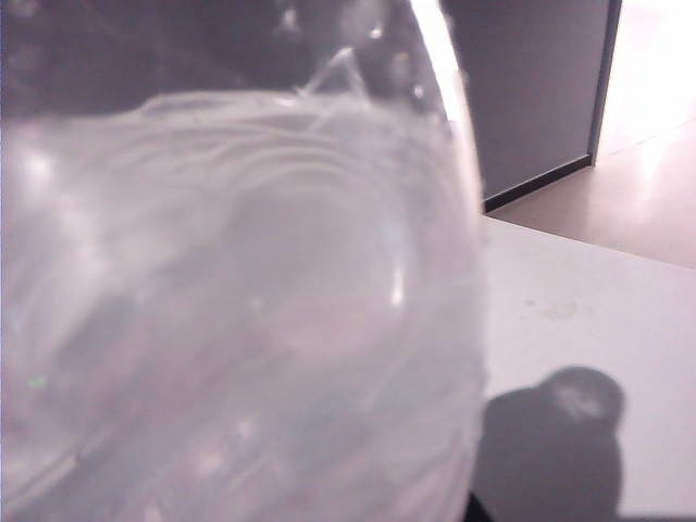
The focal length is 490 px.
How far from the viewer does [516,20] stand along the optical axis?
1631mm

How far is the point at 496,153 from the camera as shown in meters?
1.863

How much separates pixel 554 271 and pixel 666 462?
138 mm

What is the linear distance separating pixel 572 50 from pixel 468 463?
2020mm

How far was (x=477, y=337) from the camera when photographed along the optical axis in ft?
0.895

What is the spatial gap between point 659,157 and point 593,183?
452 millimetres

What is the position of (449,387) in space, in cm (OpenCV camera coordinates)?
(4.7, 6.3, 24.4)

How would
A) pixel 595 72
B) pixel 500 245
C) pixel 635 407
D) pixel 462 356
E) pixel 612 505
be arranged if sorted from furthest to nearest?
pixel 595 72, pixel 500 245, pixel 462 356, pixel 635 407, pixel 612 505

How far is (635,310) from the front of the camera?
277mm

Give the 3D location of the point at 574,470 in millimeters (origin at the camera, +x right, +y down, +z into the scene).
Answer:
(89, 85, 201)

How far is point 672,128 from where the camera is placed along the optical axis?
104.58 inches

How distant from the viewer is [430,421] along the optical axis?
22.6 centimetres

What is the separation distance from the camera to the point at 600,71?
2.018 metres

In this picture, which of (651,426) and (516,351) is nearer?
(651,426)

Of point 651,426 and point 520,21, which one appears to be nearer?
point 651,426

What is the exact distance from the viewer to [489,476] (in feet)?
0.665

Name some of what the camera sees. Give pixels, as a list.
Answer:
- bottle (239, 315)

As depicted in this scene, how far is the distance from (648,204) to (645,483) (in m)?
2.155
